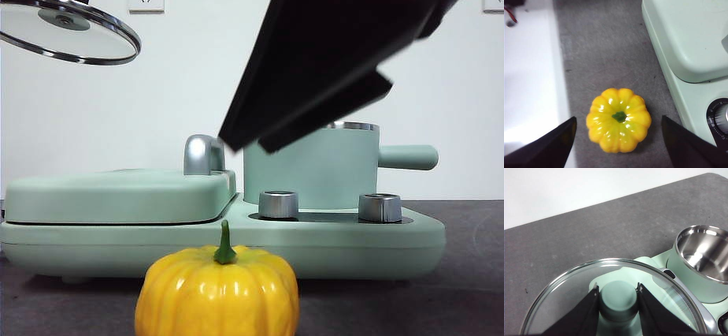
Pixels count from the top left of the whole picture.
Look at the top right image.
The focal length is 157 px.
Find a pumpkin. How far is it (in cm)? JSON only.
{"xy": [618, 119], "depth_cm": 18.2}
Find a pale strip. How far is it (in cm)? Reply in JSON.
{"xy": [532, 88], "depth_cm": 25.2}
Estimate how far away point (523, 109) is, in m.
0.239
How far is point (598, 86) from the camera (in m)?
0.253
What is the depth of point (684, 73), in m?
0.181
